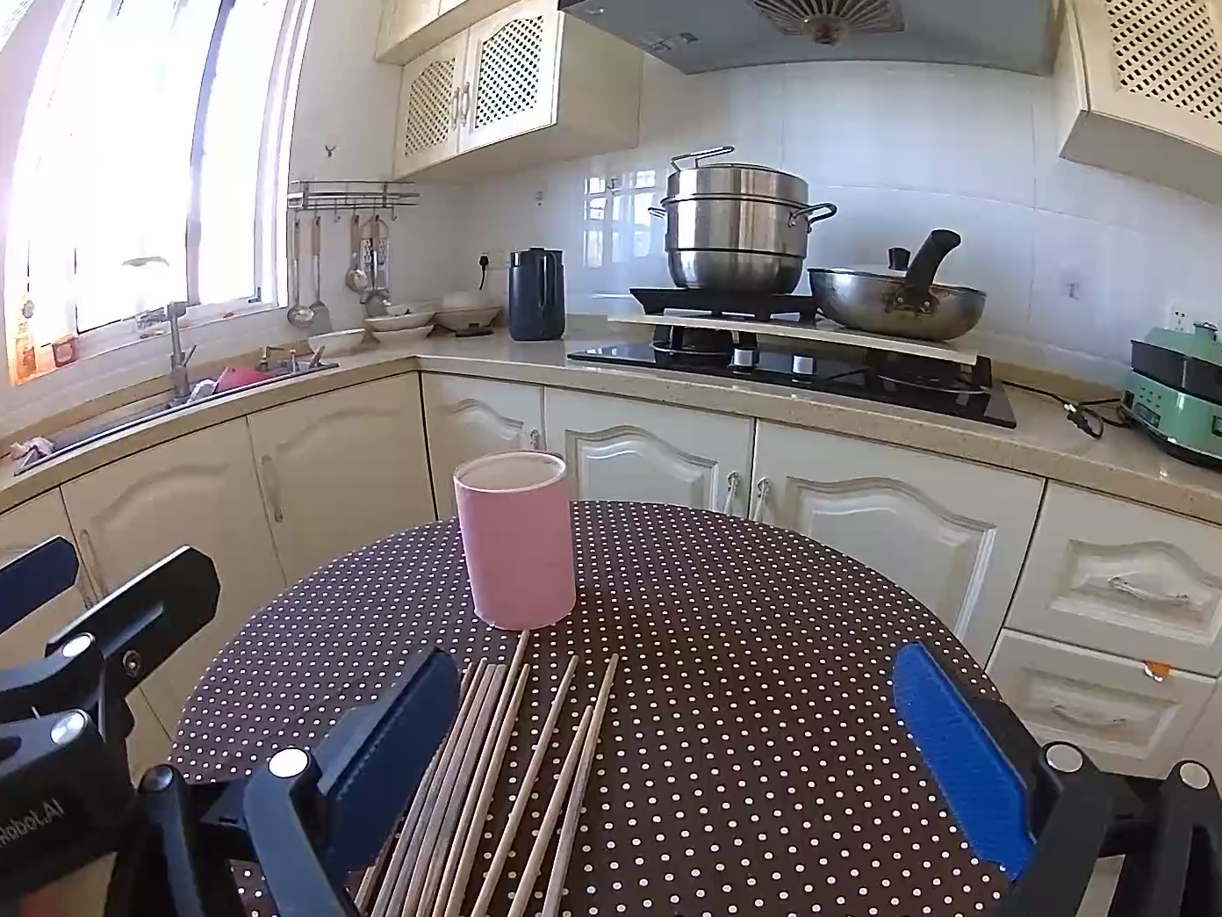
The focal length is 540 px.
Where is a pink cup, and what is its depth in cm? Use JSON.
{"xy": [514, 501], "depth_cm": 33.7}
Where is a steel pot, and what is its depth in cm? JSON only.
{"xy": [739, 180], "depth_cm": 80.2}
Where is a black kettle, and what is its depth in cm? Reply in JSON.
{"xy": [534, 271], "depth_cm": 118.5}
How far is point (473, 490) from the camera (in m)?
0.332
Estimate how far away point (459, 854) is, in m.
0.192
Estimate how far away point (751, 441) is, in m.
0.747
